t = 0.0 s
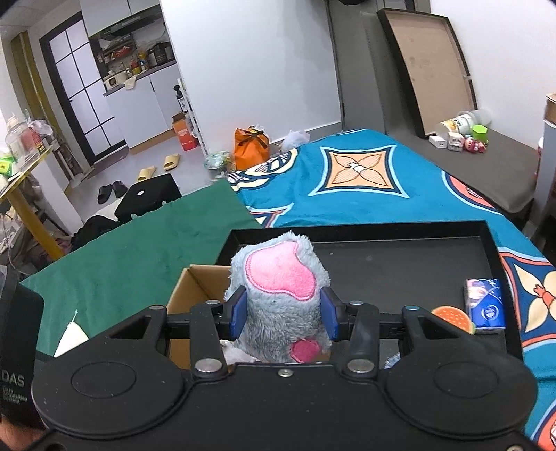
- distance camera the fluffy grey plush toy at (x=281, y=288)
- 0.129 m.
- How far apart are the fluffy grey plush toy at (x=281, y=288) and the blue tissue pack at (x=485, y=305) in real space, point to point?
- 0.276 m.
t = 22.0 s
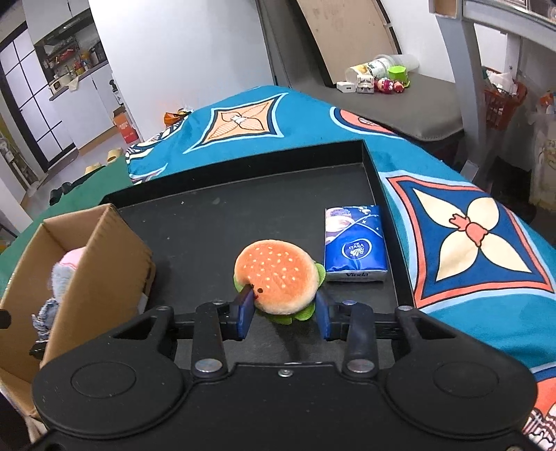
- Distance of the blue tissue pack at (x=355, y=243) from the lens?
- 0.212 m.
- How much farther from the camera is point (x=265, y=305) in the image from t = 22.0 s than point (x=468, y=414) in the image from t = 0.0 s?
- 0.098 m.
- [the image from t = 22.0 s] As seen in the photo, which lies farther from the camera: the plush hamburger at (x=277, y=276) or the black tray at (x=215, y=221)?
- The black tray.
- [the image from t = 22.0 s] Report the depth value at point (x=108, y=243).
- 0.187 m.
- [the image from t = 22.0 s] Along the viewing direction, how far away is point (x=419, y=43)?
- 0.599 m.
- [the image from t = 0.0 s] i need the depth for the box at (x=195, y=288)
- 0.291 m.
